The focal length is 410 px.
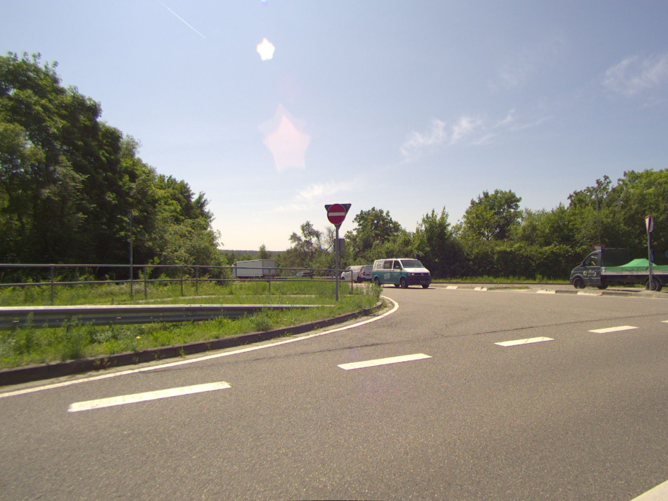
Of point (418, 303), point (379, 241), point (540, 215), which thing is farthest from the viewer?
point (379, 241)

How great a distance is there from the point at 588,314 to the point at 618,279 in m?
16.0

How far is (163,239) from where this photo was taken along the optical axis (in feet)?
84.0

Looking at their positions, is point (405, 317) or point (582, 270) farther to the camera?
point (582, 270)

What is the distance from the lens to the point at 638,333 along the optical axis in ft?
25.3

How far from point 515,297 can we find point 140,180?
22.3 meters

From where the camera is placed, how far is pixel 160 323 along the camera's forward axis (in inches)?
282

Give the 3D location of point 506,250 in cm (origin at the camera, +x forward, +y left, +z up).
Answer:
(3993, -1684, 3)

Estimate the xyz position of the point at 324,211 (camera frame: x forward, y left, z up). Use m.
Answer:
(12.18, 0.28, 1.10)

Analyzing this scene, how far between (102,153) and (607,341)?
26.6m

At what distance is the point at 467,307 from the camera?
1143 cm

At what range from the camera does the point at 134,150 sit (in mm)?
31116

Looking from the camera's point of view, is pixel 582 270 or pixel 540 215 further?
pixel 540 215

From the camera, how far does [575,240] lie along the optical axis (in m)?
38.6

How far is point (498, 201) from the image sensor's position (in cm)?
4824

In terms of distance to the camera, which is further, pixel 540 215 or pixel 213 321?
pixel 540 215

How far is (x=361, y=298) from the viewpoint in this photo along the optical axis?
12.5 meters

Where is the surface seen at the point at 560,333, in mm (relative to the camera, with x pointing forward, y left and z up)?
(7532, -4185, -1479)

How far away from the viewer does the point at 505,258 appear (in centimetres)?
3973

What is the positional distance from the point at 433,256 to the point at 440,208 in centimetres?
545

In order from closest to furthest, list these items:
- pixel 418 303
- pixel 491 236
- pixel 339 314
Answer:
1. pixel 339 314
2. pixel 418 303
3. pixel 491 236

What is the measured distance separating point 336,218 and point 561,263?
110 feet

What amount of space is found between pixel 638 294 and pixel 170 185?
3539 centimetres
